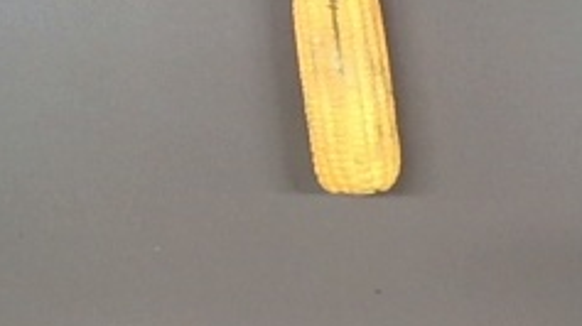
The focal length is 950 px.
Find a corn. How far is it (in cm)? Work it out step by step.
Pixel: (342, 50)
Edges: (297, 56), (385, 44)
Apparent size = sqrt((385 - 297)^2 + (56 - 44)^2) = 89 px
True size ≈ 4.6 cm
Distance from the camera = focal length * true size / apparent size = 950 * 4.6 / 89 = 49.1 cm
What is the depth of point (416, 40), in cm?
54.2
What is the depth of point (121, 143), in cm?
55.3
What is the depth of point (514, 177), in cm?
55.5
